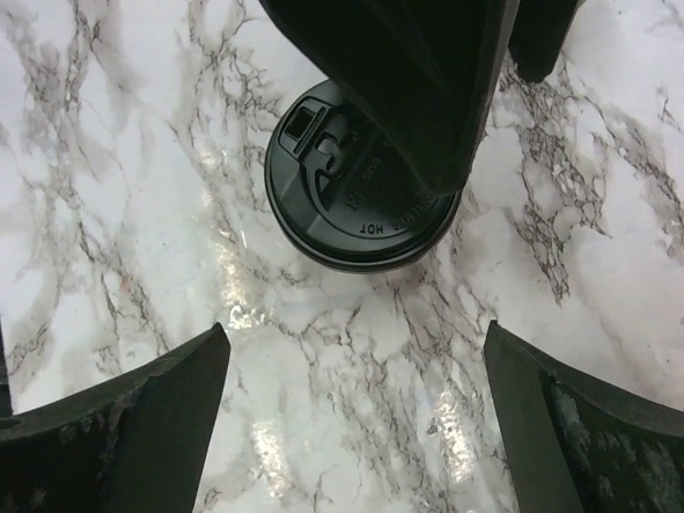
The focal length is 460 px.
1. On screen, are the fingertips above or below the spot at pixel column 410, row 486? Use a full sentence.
In the 2D image, the fingertips are above the spot at pixel column 410, row 486.
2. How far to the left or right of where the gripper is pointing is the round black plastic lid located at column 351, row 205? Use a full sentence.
Lining my fingers up with the round black plastic lid located at column 351, row 205 takes a sideways move of 0.003 metres to the left.
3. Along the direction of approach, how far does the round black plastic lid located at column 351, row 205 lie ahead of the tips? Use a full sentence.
To be level with the round black plastic lid located at column 351, row 205, the gripper must still advance 0.067 metres.
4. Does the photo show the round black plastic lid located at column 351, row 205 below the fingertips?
No.
